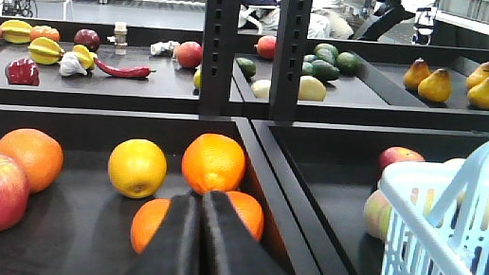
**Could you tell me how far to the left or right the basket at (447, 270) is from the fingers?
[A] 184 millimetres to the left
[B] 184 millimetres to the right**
[B] 184 millimetres to the right

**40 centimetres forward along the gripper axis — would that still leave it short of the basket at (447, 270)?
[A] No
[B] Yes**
[A] No

